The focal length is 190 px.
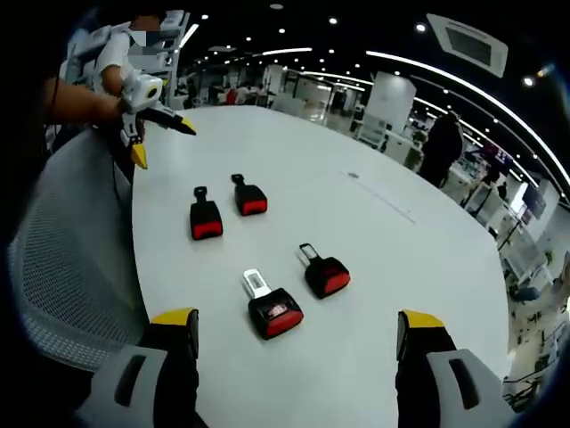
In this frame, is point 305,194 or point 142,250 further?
point 305,194

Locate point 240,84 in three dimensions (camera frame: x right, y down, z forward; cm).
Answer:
(-171.1, -457.5, 497.2)

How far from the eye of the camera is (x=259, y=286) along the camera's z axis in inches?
9.27

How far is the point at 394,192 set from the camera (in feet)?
1.928

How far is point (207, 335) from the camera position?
0.169m

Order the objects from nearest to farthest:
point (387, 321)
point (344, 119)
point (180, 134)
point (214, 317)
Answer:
point (214, 317) < point (387, 321) < point (180, 134) < point (344, 119)

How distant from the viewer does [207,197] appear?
360 mm

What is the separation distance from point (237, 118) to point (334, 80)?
598.4 cm

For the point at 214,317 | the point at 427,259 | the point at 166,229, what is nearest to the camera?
the point at 214,317

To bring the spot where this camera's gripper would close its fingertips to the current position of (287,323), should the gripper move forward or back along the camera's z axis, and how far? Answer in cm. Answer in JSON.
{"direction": "forward", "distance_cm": 5.8}

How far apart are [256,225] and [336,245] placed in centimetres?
14.5

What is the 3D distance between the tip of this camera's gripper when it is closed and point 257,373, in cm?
10.9

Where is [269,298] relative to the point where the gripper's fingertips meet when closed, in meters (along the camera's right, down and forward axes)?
(-0.028, 0.025, 0.073)

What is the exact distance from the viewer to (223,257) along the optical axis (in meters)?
0.260

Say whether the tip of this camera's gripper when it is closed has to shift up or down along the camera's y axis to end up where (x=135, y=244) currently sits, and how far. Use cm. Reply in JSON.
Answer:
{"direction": "up", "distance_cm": 2.2}

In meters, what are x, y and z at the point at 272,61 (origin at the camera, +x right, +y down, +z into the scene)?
(-0.624, -5.494, 4.818)

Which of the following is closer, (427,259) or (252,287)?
(252,287)

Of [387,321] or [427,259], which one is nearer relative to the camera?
[387,321]

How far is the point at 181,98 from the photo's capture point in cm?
295.7

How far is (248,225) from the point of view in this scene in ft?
1.063

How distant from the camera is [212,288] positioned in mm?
218

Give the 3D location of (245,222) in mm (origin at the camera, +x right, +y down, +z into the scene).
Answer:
(-81, 3, 327)

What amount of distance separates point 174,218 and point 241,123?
835 mm

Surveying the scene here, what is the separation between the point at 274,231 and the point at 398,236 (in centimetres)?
28.6

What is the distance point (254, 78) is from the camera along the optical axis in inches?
197.83

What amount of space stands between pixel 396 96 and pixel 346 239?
18.286 feet

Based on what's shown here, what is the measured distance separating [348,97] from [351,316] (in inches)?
252.10
